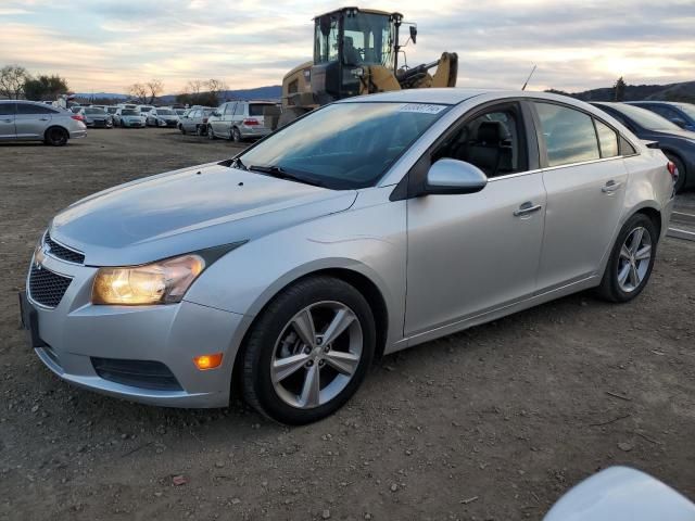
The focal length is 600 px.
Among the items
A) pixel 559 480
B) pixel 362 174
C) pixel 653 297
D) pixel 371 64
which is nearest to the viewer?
pixel 559 480

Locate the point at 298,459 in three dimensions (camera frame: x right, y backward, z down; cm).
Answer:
(-22, -268, 88)

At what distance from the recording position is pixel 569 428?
9.70ft

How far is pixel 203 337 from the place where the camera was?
2.52m

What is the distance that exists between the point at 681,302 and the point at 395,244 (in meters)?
2.96

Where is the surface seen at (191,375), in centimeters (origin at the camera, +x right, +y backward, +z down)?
(-66, -256, 49)

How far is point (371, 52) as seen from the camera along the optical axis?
14.9 meters

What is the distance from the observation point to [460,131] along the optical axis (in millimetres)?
3484

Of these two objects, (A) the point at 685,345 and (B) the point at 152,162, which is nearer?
(A) the point at 685,345

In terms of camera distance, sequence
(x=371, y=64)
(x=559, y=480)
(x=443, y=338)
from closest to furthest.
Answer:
(x=559, y=480), (x=443, y=338), (x=371, y=64)

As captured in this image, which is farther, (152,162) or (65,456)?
(152,162)

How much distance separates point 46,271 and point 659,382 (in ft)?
10.9

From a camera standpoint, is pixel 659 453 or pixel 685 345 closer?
pixel 659 453

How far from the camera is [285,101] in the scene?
62.0 ft

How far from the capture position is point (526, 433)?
289 centimetres

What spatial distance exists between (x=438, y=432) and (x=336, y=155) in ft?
5.48

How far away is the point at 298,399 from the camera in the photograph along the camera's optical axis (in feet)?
9.42

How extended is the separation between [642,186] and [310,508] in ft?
11.3

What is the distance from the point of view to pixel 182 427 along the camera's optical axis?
2906 millimetres

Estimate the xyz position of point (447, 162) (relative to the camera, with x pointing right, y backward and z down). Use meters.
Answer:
(0.52, -3.12, -0.51)

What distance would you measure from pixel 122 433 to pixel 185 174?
173 cm

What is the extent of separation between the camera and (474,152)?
365 cm

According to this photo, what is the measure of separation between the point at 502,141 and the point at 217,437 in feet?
7.87
